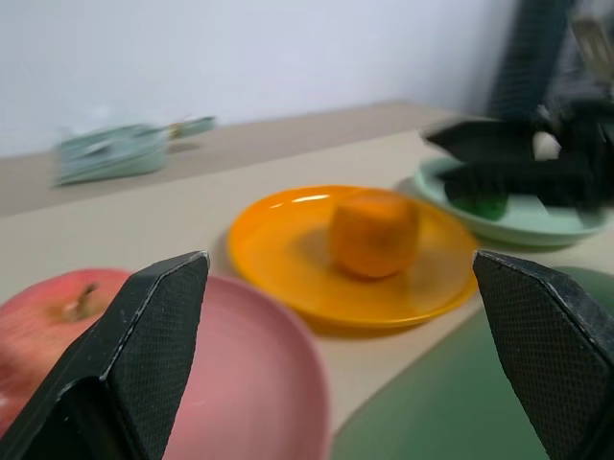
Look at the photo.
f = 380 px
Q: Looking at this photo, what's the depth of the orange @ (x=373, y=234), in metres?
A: I'd estimate 0.262 metres.
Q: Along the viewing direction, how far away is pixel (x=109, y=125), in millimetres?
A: I'd estimate 537 millimetres.
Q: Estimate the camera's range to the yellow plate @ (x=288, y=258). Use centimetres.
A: Approximately 30.3 centimetres.
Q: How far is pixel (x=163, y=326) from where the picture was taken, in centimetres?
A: 7.3 centimetres from the camera.
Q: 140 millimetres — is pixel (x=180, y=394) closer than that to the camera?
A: yes
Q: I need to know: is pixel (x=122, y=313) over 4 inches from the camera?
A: no
